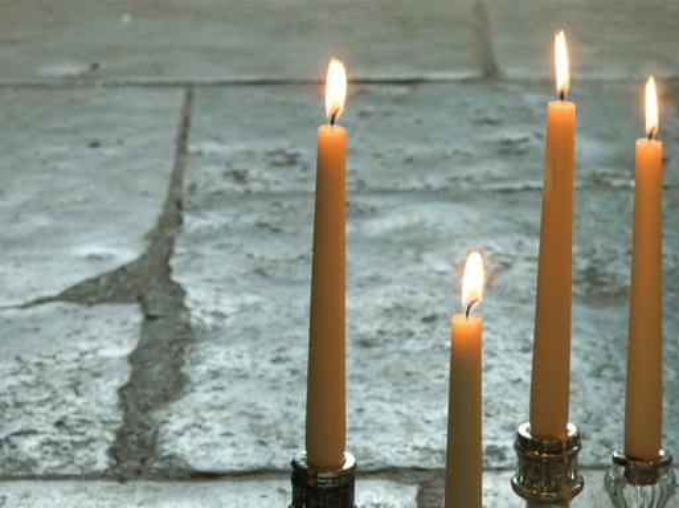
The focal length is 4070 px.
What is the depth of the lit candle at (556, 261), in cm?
242.3
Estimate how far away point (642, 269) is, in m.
2.493
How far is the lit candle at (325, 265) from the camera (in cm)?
237.8
